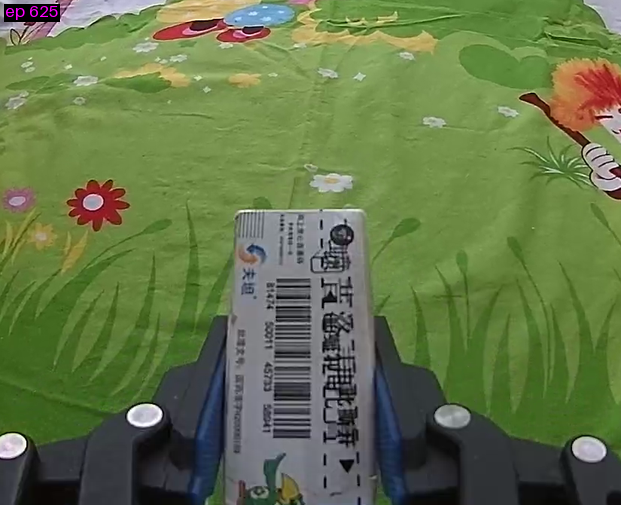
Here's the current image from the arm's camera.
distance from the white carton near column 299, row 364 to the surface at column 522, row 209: 6.6 inches.
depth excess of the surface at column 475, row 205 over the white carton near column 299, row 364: 4.8 inches.
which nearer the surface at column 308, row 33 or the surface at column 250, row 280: The surface at column 250, row 280.
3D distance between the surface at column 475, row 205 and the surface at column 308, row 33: 7.2 inches.
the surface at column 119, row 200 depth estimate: 9.1 inches.
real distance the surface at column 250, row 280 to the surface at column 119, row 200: 6.1 inches.
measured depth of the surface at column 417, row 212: 8.6 inches.
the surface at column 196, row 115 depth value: 10.5 inches.
